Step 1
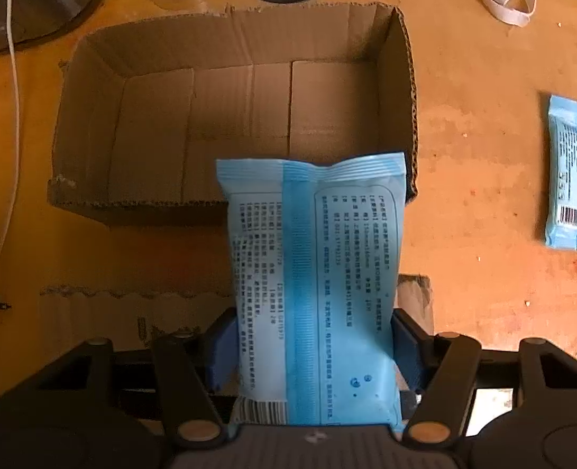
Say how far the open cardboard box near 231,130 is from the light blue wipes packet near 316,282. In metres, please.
Roughly 0.195 metres in a straight line.

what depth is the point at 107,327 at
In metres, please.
0.201 metres or so.

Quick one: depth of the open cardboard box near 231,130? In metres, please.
That's 0.293 metres.

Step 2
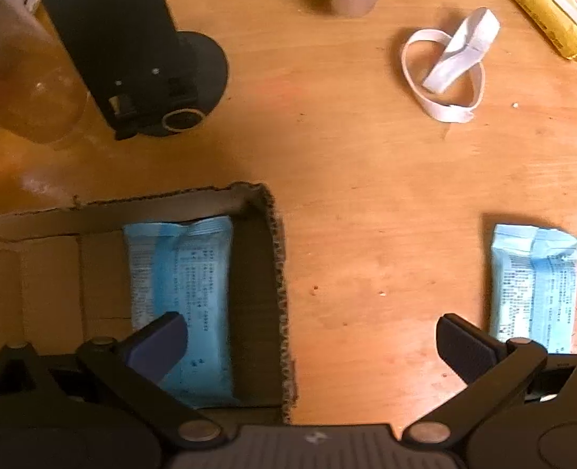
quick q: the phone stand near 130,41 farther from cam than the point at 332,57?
No.

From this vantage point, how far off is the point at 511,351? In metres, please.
Roughly 0.085 metres.

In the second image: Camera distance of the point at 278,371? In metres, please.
Around 0.248 metres.

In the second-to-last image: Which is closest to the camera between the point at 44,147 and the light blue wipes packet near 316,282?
Should be the light blue wipes packet near 316,282.

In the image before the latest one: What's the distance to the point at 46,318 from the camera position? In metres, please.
0.205 metres from the camera.

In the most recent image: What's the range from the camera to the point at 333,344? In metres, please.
0.254 metres.

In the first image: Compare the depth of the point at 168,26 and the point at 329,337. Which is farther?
It would be the point at 168,26.

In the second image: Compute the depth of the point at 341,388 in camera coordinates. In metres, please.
Depth: 0.250 metres.

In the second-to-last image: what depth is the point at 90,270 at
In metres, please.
It's about 0.297 metres away.

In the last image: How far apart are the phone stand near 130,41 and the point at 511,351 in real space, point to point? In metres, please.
About 0.226 metres.

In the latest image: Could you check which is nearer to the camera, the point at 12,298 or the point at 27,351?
The point at 27,351.

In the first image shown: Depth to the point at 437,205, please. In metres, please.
Somewhere near 0.276 metres.

